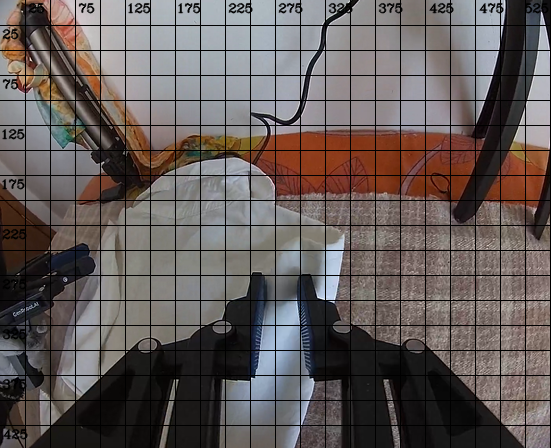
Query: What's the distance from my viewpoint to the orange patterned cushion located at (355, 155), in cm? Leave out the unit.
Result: 18.9
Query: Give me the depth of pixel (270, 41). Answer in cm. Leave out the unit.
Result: 15.0
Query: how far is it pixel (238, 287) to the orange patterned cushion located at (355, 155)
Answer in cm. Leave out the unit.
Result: 13.8
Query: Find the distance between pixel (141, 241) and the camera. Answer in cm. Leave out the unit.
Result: 19.5
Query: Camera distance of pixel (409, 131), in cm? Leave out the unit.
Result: 18.5
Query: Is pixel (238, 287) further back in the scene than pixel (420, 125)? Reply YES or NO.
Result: NO
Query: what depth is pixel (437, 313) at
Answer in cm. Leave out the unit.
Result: 10.4
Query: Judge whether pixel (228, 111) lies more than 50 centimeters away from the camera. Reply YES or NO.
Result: NO
